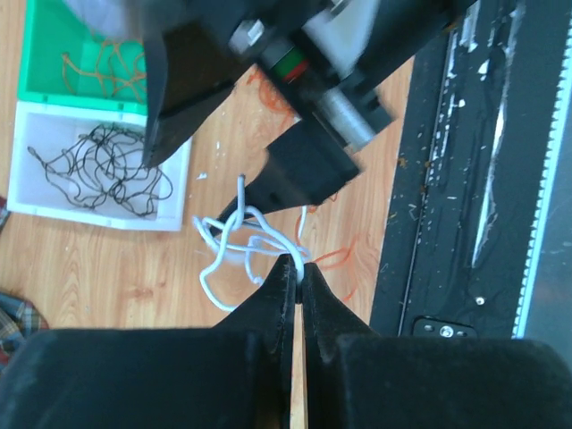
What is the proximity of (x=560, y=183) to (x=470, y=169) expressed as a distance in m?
0.094

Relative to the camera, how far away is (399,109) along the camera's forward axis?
0.431 metres

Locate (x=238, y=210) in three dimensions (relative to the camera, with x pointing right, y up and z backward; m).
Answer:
(-0.021, 0.002, -0.170)

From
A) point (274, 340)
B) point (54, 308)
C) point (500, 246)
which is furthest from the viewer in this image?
point (54, 308)

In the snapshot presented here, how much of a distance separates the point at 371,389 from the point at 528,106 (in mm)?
470

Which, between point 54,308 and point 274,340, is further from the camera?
point 54,308

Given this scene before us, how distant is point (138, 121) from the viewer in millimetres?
405

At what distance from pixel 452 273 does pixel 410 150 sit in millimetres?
146

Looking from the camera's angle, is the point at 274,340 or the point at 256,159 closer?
the point at 274,340

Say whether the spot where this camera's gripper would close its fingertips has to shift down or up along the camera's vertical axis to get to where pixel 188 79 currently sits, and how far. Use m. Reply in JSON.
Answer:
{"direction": "up", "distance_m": 0.074}

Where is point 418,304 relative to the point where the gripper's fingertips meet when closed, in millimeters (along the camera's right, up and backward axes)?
(147, -82, -284)

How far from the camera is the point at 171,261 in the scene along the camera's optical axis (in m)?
0.484

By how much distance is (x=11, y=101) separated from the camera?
1.699 ft

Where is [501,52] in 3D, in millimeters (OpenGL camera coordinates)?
(235, 177, -409)

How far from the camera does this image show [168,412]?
0.030 meters

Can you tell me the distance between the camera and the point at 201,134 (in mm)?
473

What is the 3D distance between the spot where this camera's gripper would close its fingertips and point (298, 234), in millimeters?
306

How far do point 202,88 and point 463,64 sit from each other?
35.7cm

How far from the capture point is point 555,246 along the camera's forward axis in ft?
1.319

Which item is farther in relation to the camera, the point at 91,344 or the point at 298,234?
the point at 298,234

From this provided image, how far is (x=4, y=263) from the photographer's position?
52.5 cm

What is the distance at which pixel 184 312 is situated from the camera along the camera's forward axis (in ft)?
1.583

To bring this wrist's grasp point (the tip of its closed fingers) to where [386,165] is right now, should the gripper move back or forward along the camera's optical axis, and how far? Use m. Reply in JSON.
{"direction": "forward", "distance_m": 0.286}

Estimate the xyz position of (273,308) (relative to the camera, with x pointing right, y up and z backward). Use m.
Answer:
(-0.003, -0.023, -0.093)

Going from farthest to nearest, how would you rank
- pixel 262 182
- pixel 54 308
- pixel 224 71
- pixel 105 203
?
1. pixel 54 308
2. pixel 105 203
3. pixel 224 71
4. pixel 262 182

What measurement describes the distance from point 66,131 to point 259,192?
416mm

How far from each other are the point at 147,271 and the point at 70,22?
310mm
